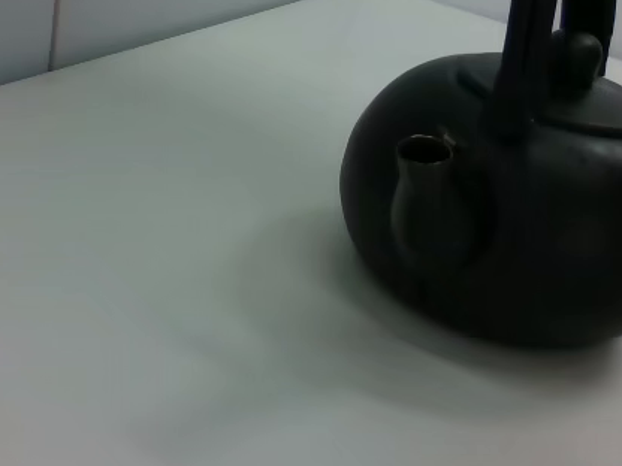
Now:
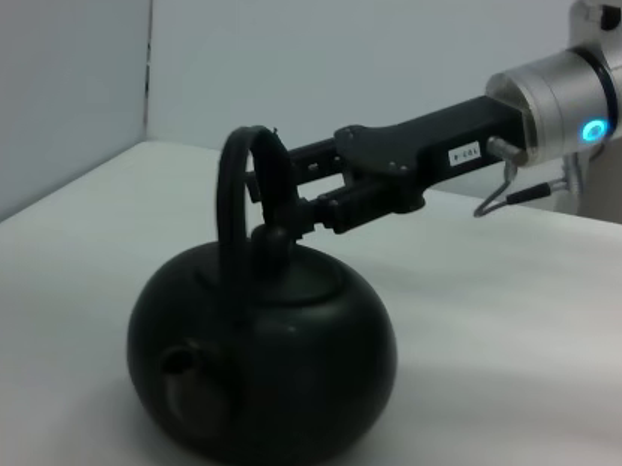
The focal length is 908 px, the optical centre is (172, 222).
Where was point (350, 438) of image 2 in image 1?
out of view
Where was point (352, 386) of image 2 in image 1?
out of view
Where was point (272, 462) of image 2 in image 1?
[511, 332]
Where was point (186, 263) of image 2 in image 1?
[440, 68]
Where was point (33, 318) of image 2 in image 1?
[219, 130]
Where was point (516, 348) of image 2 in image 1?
out of view
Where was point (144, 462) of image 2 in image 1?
[337, 302]
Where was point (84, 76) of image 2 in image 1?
out of view
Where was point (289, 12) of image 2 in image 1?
out of view
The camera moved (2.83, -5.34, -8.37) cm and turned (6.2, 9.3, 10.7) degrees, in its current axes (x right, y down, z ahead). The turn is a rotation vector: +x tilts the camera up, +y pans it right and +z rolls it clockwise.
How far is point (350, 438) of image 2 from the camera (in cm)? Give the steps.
Same point in image 1: out of view, so can't triangulate
Depth by eye: about 41.9 cm
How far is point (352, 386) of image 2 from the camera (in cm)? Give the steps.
Same point in image 1: out of view, so can't triangulate
Depth by eye: about 40.7 cm
